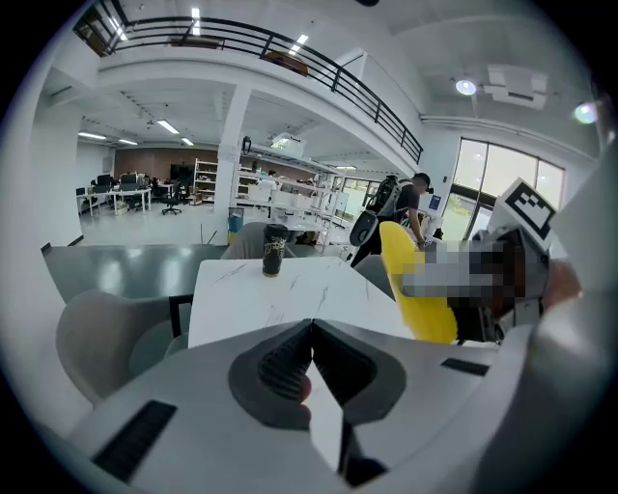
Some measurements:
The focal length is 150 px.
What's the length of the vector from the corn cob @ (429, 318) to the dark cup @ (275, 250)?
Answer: 0.44 m
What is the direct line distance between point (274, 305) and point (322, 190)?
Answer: 2.49 m
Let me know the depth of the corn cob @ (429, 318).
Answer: 0.10 m
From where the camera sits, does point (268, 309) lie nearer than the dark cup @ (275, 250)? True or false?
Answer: true
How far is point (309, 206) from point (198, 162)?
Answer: 5.56 m
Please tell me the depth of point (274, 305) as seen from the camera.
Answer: 0.41 m
